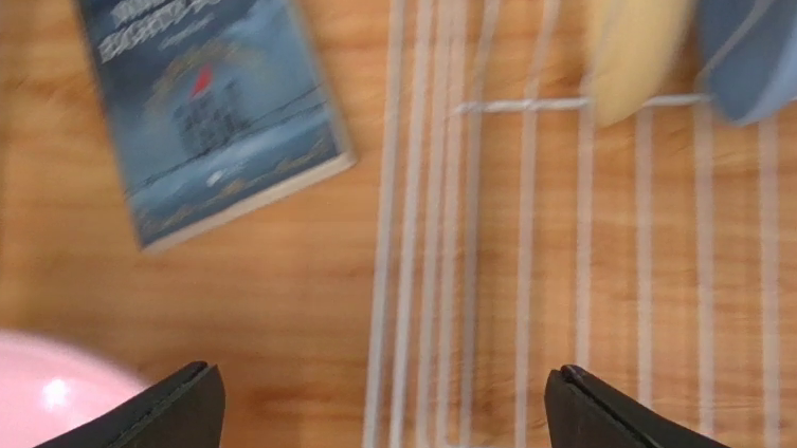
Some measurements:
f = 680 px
Does the end effector need a leftward or rightward shift to align with the pink plate at column 0, row 398?
Options: left | right
-> left
Tell me whether the jaws would still fall short of the pink plate at column 0, row 398 once pushed 9 cm along their axis.
Options: Yes | No
-> No
How far is the dark blue book at column 206, row 74 laterally from where the fingertips are?
Options: 11.0 cm to the left | 11.0 cm to the right
-> 11.0 cm to the left
The dark blue book at column 206, row 74: how far in front of the fingers, along the direction the hand points?
Options: 14.5 cm | 30.1 cm
-> 30.1 cm
